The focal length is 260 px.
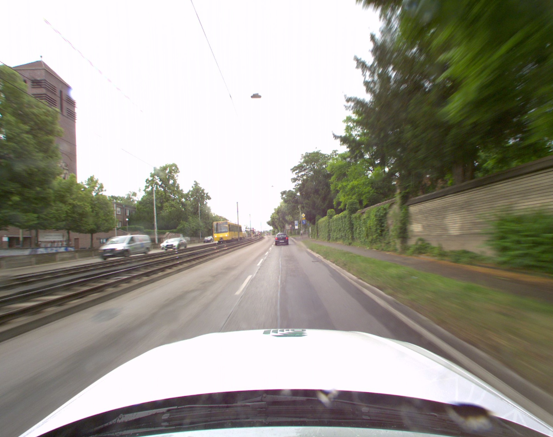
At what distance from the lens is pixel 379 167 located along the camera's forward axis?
11867mm

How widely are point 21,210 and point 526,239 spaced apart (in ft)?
110

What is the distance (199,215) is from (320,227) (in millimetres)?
43993

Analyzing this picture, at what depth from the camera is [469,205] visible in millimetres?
8634

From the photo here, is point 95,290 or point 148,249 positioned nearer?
point 95,290

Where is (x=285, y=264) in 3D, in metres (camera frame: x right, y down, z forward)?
(0.47, 2.24, 12.99)

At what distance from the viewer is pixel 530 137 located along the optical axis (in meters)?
4.37

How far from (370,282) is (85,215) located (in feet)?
137

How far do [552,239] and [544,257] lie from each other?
18.8 inches

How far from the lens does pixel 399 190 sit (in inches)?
517

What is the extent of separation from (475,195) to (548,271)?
10.5 feet

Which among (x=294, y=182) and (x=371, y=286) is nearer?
(x=371, y=286)

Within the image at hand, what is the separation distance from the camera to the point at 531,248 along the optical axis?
245 inches

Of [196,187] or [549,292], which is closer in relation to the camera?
[549,292]

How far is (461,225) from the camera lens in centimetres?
912

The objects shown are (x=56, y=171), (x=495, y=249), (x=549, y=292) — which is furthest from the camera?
(x=56, y=171)

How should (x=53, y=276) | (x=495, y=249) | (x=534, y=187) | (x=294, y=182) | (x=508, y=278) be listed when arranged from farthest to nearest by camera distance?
(x=294, y=182) > (x=53, y=276) > (x=495, y=249) > (x=534, y=187) > (x=508, y=278)

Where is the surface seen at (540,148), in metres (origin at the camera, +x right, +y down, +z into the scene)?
(8.14, -2.12, 8.05)

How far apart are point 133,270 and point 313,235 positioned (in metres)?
31.2

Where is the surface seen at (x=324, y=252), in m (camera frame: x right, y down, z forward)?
(2.87, 2.01, 15.68)

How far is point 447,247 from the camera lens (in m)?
9.76

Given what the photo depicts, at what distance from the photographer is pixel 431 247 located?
10.5m

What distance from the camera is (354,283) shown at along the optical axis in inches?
291
